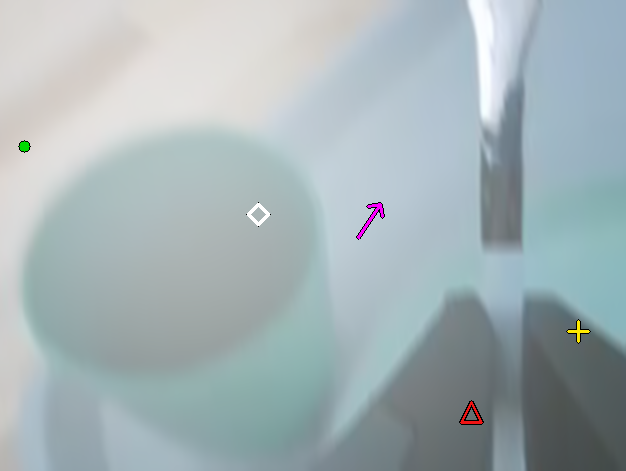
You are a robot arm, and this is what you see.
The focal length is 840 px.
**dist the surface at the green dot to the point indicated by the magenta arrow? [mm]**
161 mm.

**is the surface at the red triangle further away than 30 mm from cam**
Yep.

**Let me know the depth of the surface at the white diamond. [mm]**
260 mm.

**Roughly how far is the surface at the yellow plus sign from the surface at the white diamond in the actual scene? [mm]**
176 mm.

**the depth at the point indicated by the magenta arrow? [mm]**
346 mm.

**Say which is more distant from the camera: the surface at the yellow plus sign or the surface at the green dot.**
The surface at the green dot.

